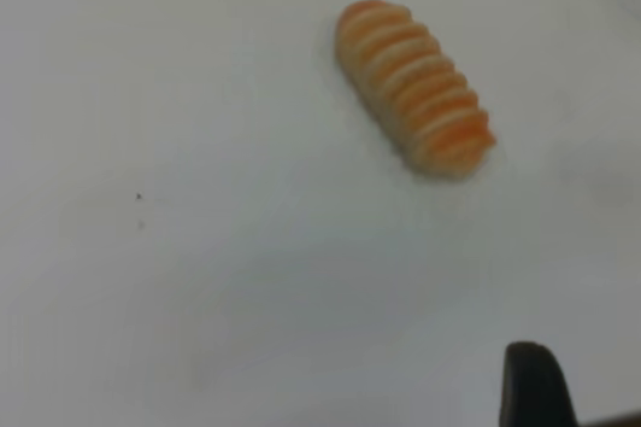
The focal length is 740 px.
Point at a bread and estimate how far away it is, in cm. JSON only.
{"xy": [424, 106], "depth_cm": 42.1}
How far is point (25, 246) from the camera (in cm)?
43.6
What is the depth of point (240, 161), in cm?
46.4
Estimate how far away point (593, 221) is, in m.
0.443
